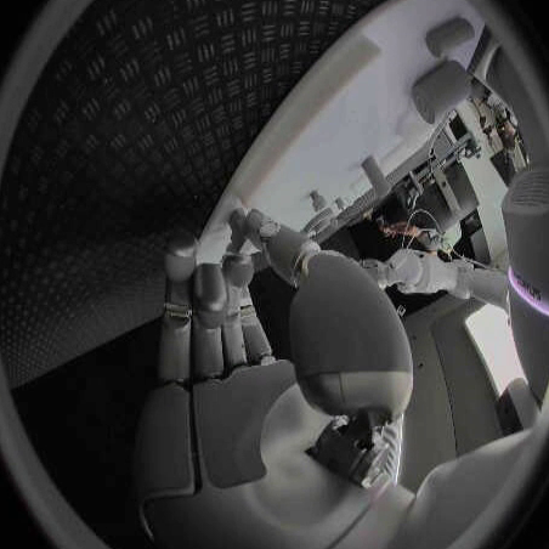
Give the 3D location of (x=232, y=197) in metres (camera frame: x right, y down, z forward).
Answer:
(-0.030, -0.043, 0.108)

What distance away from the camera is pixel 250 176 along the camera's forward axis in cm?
9.1

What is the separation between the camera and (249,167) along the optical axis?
9.0cm

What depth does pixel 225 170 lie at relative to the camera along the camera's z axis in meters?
0.09

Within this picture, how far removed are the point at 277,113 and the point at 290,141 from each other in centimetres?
1.6

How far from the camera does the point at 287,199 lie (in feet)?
0.42

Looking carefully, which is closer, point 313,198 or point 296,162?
point 296,162

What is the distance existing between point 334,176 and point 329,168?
0.03 metres

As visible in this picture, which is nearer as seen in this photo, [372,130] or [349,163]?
[372,130]

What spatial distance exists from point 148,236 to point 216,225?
55 millimetres

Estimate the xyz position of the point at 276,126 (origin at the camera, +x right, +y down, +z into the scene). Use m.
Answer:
(0.001, -0.063, 0.074)

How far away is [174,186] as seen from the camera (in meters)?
0.08

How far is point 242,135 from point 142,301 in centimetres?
19.1

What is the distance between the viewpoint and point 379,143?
127 millimetres

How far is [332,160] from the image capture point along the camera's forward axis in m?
0.11

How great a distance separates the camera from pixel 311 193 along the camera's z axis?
144 millimetres

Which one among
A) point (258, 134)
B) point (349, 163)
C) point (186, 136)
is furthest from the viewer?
point (349, 163)

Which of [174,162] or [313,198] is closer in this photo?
[174,162]

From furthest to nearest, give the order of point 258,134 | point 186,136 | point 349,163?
point 349,163 → point 258,134 → point 186,136

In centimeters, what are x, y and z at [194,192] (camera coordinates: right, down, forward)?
(-5.0, -4.1, 9.1)

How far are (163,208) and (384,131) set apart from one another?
190mm

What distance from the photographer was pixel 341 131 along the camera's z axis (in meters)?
0.08

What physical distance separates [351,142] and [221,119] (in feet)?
0.30
